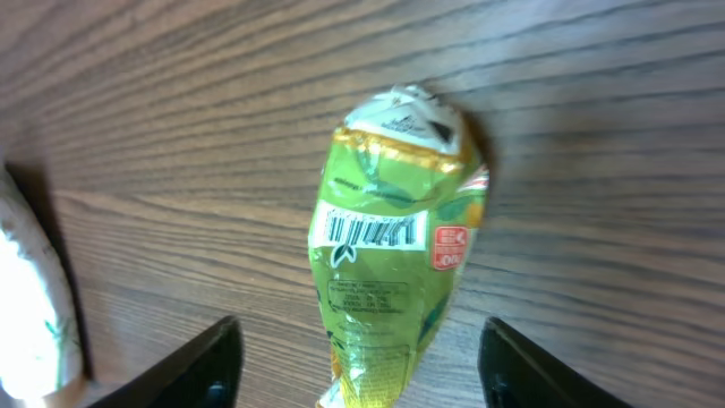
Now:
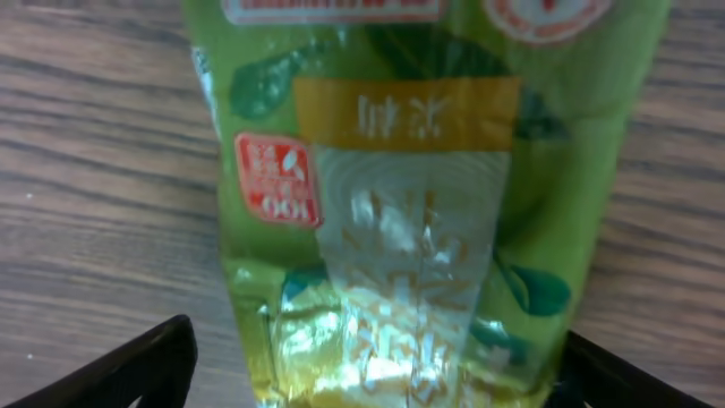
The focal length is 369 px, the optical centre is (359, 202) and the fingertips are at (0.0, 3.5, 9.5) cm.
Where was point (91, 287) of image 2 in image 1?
[274, 328]
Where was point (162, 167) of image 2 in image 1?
[308, 265]
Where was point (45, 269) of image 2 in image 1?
[255, 317]
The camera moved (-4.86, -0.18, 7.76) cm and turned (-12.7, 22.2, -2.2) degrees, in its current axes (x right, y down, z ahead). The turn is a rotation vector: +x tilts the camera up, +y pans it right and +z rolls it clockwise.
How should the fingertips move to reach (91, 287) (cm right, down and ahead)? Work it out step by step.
In image 1: (274, 328)
Lens distortion: small
With the camera's turn undone = (274, 328) rotated by (12.7, -22.2, 2.2) degrees = (104, 249)
Shift in y = 249 - 287 = -38 px
Pixels from centre = 249 - 202 = 47 px
Depth = (focal length · move down - pixels from centre · move ahead) / shift = (369 · (-0.18) - 47 · 7.76) / (-38) = (-66.42 - 364.72) / (-38) = -431.14 / (-38) = 11.3 cm
Right of the camera = (x - centre x) · depth / focal length = (91 - 359) · 11.3 / 369 = -8.2 cm
Down from the camera = (y - centre y) · depth / focal length = (287 - 202) · 11.3 / 369 = 2.6 cm
From the fingertips = (right, down, depth) - fingertips = (-8.2, 2.6, 11.3) - (0.0, 3.5, 9.5) = (-8.2, -0.9, 1.8) cm
Is that point where the fingertips would close? no
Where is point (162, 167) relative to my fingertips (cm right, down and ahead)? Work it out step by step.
In image 1: (308, 265)
Lens distortion: small
With the camera's turn undone = (308, 265) rotated by (12.7, -22.2, 2.2) degrees = (146, 179)
Shift in x = 146 - 162 = -16 px
Pixels from centre = 146 - 359 = -213 px
Depth = (focal length · move right - pixels from centre · move ahead) / shift = (369 · (-4.86) - (-213) · 7.76) / (-16) = (-1793.34 - (-1652.88)) / (-16) = -140.46 / (-16) = 8.8 cm
Right of the camera = (x - centre x) · depth / focal length = (162 - 359) · 8.8 / 369 = -4.7 cm
Down from the camera = (y - centre y) · depth / focal length = (167 - 202) · 8.8 / 369 = -0.8 cm
From the fingertips = (right, down, depth) - fingertips = (-4.7, -0.8, 8.8) - (0.0, 3.5, 9.5) = (-4.7, -4.3, -0.7) cm
Is that point where the fingertips would close? no
